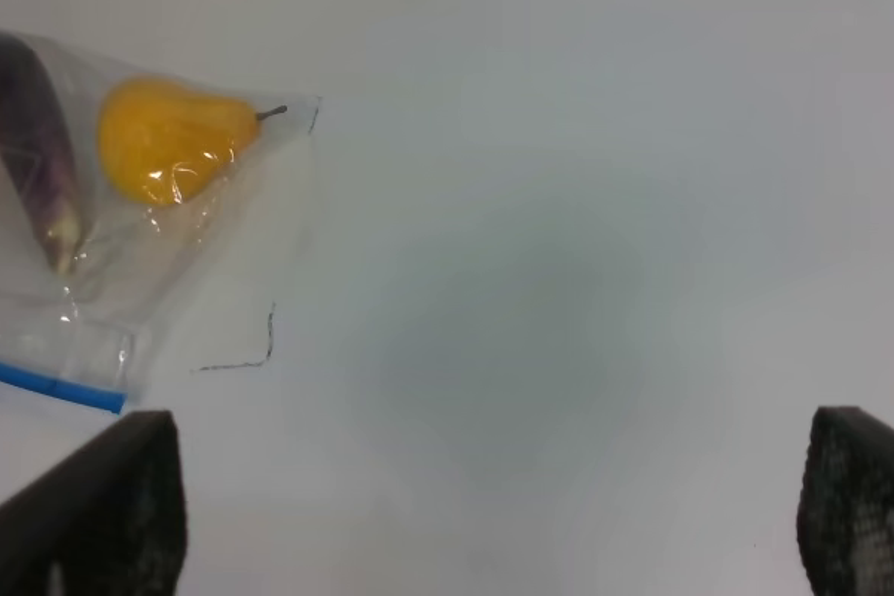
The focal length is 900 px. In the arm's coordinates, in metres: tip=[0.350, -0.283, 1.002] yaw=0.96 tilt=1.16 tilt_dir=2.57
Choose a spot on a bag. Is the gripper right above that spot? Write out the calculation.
Bag: pixel (119, 165)
Spot straight below the gripper: below the image
Error right in the image ≈ -0.196 m
Error up in the image ≈ 0.317 m
Image right, in the arm's axes = (cos(yaw), sin(yaw)) = (cos(0.96), sin(0.96)) = (0.574, 0.819)
Image up, in the arm's axes = (-sin(yaw), cos(yaw)) = (-0.819, 0.574)
Move = error right * image right + error up * image up = -0.196 * (0.574, 0.819) + 0.317 * (-0.819, 0.574) = (-0.372, 0.021) m
Goal = tip + move = (0.350, -0.283) + (-0.372, 0.021) = (-0.022, -0.262) m
Distance to move = sqrt((-0.372)^2 + 0.021^2) = 0.373 m
Lined up (within 0.02 m)? 0.373 >= 0.02, so no
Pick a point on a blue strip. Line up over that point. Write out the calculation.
Blue strip: pixel (95, 396)
Spot straight below the gripper: below the image
Error right in the image ≈ -0.178 m
Error up in the image ≈ 0.178 m
Image right, in the arm's axes = (cos(yaw), sin(yaw)) = (cos(0.96), sin(0.96)) = (0.574, 0.819)
Image up, in the arm's axes = (-sin(yaw), cos(yaw)) = (-0.819, 0.574)
Move = error right * image right + error up * image up = -0.178 * (0.574, 0.819) + 0.178 * (-0.819, 0.574) = (-0.248, -0.044) m
Goal = tip + move = (0.350, -0.283) + (-0.248, -0.044) = (0.102, -0.327) m
Distance to move = sqrt((-0.248)^2 + (-0.044)^2) = 0.252 m
Lined up before moving (within 0.02 m)? 0.252 >= 0.02, so no
